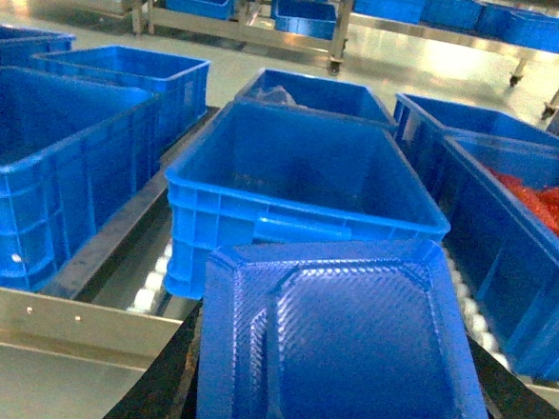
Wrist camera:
The range from the camera to the surface at (441, 359) is 6.1 cm.
The range from the camera to the surface at (529, 227) is 46.2 cm.
The range from the camera to the surface at (252, 235) is 42.5 cm.
The range from the camera to the surface at (11, 263) is 42.7 cm.
The range from the camera to the surface at (18, 213) is 40.3 cm.
The range from the camera to the surface at (402, 340) is 6.2 cm.
The surface at (529, 227) and the surface at (441, 359) sit about 48.7 cm from each other.
Measured point to point, the surface at (170, 155) and the surface at (252, 235) are 51.2 cm apart.
